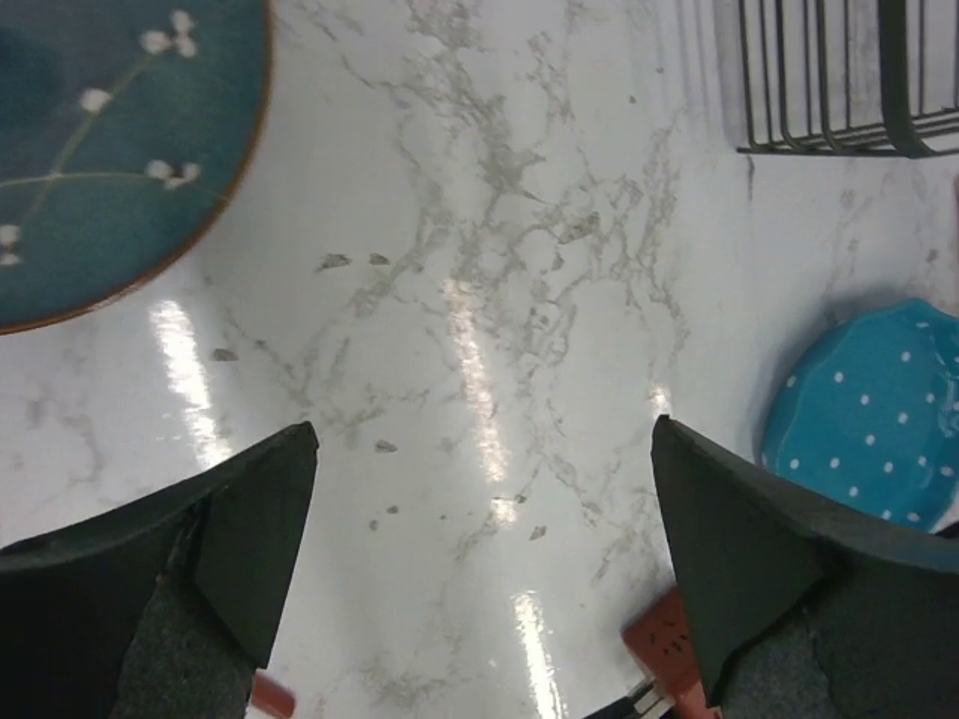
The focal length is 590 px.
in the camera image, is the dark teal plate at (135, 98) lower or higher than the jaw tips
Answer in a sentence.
The dark teal plate at (135, 98) is higher in the camera image.
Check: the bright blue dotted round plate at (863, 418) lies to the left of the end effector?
no
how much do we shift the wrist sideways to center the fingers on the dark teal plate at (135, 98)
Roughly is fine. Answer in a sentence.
I'd say 13 centimeters to the left.
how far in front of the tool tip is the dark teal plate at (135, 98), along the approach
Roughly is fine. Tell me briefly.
Still 13 centimeters.
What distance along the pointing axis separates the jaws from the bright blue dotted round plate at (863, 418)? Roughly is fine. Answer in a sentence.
The bright blue dotted round plate at (863, 418) is 14 centimeters ahead.
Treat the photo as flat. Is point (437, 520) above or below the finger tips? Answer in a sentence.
In the photo, point (437, 520) is below the finger tips.
